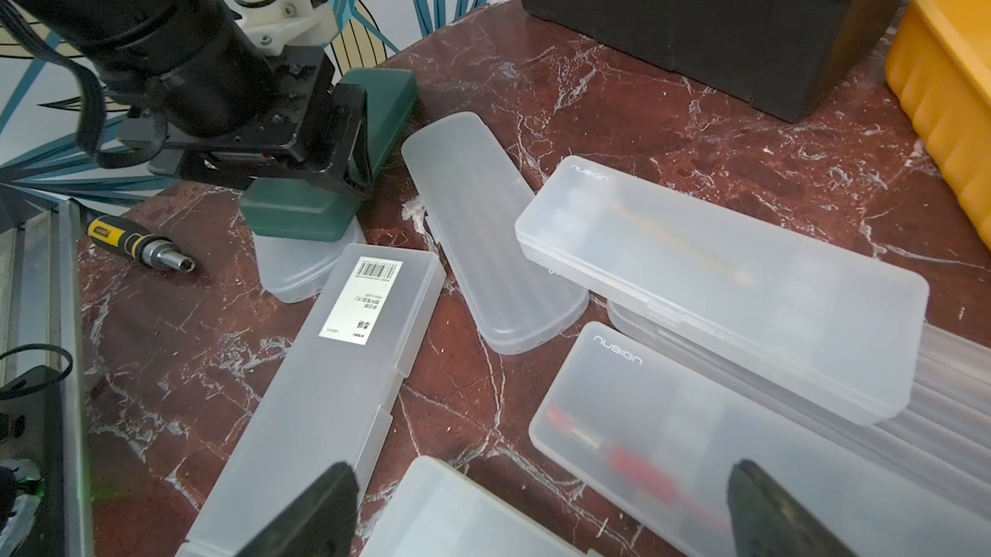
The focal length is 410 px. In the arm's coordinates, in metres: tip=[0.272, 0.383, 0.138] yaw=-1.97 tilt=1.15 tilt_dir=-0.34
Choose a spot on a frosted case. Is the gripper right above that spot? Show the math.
Frosted case: pixel (295, 267)
Spot straight below the gripper: (576, 542)
Error right in the image ≈ -0.193 m
Error up in the image ≈ 0.152 m
Image right, in the arm's axes = (cos(yaw), sin(yaw)) = (cos(-1.97), sin(-1.97)) = (-0.389, -0.921)
Image up, in the arm's axes = (-sin(yaw), cos(yaw)) = (0.921, -0.389)
Move = error right * image right + error up * image up = -0.193 * (-0.389, -0.921) + 0.152 * (0.921, -0.389) = (0.215, 0.119) m
Goal = tip + move = (0.272, 0.383) + (0.215, 0.119) = (0.487, 0.502) m
Length of the move = sqrt(0.215^2 + 0.119^2) = 0.246 m
Lined up (within 0.02 m)? 0.246 >= 0.02, so no
